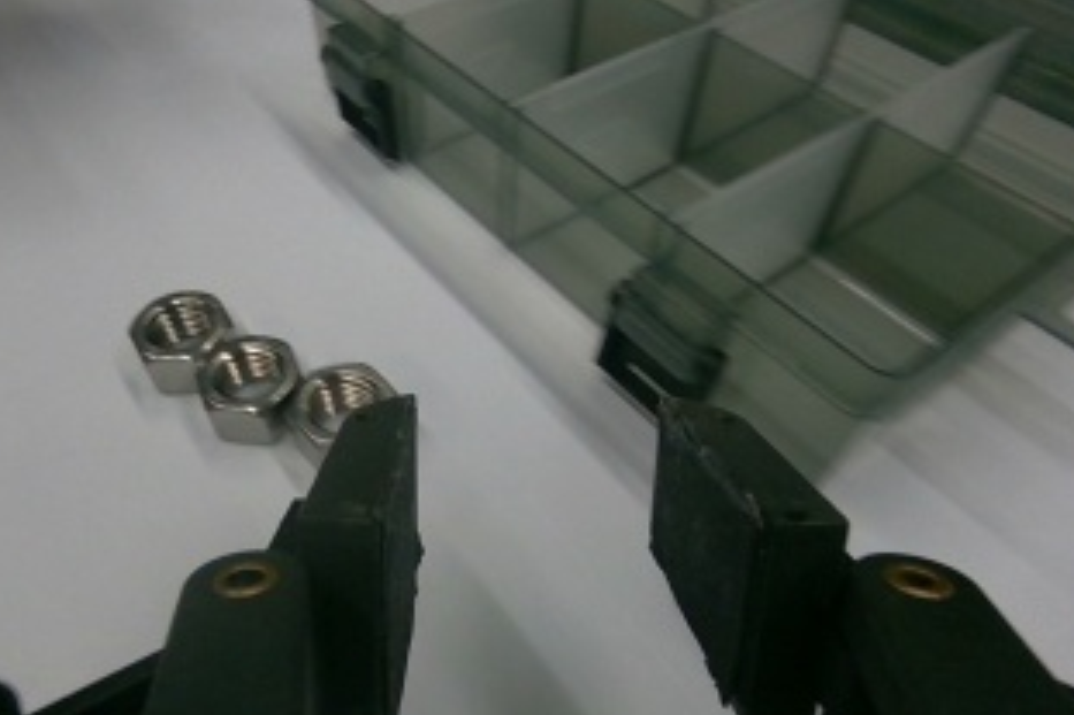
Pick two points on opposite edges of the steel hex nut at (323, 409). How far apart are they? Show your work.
Physical size ≈ 2.2 cm
Edge pixels: (293, 436), (371, 368)
Size in pixels = √((371 − 293)² + (436 − 368)²) = 103 px
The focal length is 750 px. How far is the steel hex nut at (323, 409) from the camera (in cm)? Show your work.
Distance = focal length × physical size / size in pixels = 750 × 2.2 / 103 = 16.0 cm
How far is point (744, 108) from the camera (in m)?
0.193
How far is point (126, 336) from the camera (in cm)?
18.0
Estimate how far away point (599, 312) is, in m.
0.176
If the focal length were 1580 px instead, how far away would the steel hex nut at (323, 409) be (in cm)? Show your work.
Distance = focal length × physical size / size in pixels = 1580 × 2.2 / 103 = 33.7 cm
